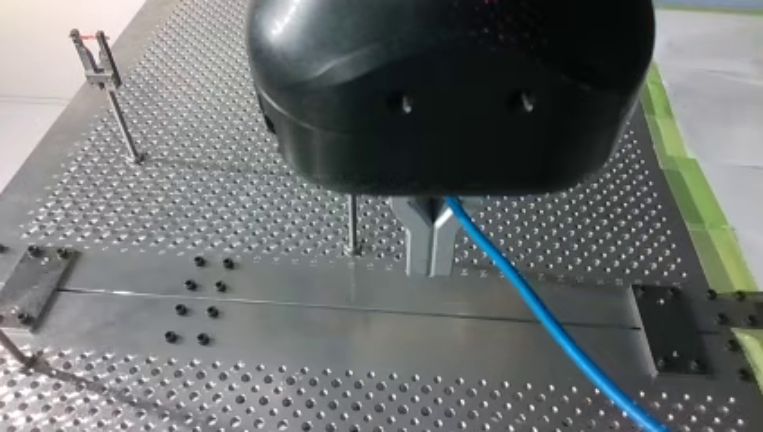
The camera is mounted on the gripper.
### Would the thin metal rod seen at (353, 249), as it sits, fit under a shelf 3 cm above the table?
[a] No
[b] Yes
[a] No

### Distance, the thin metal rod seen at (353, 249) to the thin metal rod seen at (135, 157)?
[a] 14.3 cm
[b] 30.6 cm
[b] 30.6 cm

